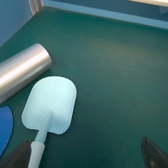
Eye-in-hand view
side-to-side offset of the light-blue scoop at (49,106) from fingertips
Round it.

Left by 5 cm.

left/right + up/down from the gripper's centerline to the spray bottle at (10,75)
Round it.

Left by 11 cm, up by 2 cm.

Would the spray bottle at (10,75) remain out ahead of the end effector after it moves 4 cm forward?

Yes.

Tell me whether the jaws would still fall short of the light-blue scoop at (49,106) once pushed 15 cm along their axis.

No.

